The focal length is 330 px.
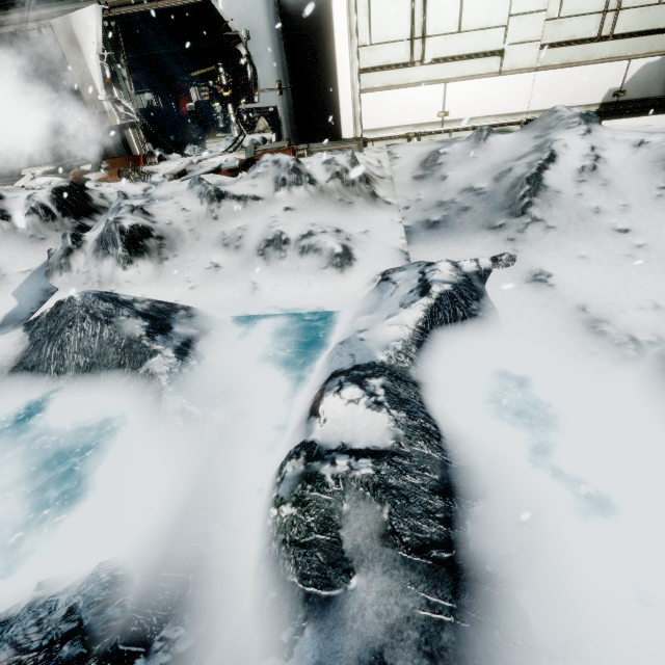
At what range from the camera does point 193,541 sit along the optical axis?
1900 millimetres

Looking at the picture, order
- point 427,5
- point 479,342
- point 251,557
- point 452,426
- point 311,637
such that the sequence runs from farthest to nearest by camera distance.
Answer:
point 427,5
point 479,342
point 452,426
point 251,557
point 311,637

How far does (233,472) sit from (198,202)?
4267mm

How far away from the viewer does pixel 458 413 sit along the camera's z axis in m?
2.56

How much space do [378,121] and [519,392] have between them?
7196mm

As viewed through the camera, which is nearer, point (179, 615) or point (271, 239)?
point (179, 615)

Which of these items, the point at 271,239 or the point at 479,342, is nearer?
the point at 479,342

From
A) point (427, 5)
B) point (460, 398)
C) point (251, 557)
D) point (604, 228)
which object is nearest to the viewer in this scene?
point (251, 557)

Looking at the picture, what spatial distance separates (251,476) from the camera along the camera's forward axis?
90.4 inches

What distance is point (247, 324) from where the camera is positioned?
3.79 m

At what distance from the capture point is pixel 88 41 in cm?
672

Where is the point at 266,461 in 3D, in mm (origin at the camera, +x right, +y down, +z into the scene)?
(-479, 939, 2414)

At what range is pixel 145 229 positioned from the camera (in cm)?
458

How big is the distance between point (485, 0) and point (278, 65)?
4179 mm

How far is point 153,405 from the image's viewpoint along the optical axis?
9.20 feet

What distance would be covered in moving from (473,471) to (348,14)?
28.3 feet

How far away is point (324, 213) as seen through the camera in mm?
5012

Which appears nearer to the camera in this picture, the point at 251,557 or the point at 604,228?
the point at 251,557

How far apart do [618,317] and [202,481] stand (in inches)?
146

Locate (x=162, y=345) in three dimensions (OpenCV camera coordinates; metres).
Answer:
(-1.64, 0.13, 3.21)

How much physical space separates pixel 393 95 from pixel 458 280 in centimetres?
596

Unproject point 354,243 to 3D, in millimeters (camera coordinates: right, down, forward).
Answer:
(303, -1204, 4508)

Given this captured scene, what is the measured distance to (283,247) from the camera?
14.4ft
